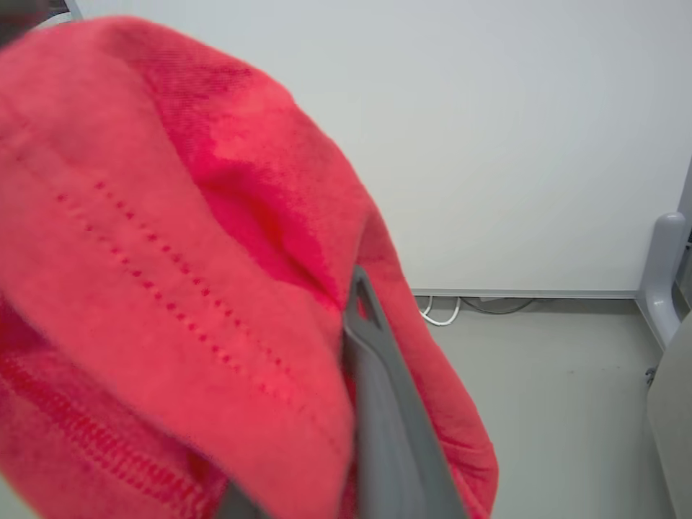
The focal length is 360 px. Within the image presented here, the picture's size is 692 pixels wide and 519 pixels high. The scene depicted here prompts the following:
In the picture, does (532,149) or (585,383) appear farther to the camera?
(585,383)

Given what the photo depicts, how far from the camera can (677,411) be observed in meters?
0.35

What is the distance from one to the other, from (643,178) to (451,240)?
307 millimetres

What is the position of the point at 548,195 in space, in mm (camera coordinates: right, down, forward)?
(334, -106, 575)

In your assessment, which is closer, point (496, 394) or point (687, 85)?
point (687, 85)

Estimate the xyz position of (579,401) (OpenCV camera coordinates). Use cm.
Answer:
(38.9, 23.6, 57.6)

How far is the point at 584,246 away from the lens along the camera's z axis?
609 mm

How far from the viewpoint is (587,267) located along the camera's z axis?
2.074 ft

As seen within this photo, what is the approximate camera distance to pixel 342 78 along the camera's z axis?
56.0 centimetres

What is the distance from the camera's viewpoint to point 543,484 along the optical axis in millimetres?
493

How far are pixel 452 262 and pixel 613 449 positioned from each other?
0.39m

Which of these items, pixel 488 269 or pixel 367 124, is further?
pixel 488 269

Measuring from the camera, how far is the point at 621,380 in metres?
0.58

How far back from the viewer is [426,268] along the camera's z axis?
0.74 metres

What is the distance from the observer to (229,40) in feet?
1.88

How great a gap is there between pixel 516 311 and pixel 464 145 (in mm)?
397

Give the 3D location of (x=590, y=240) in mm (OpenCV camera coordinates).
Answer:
(422, -33, 600)

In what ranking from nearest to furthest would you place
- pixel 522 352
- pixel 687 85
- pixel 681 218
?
pixel 687 85, pixel 681 218, pixel 522 352

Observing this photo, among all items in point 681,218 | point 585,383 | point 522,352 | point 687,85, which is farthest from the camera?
point 522,352

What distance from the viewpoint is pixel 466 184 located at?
60.4 centimetres

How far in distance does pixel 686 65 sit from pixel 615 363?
1.558 ft

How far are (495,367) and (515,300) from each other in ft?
0.63

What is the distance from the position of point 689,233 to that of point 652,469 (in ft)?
1.22
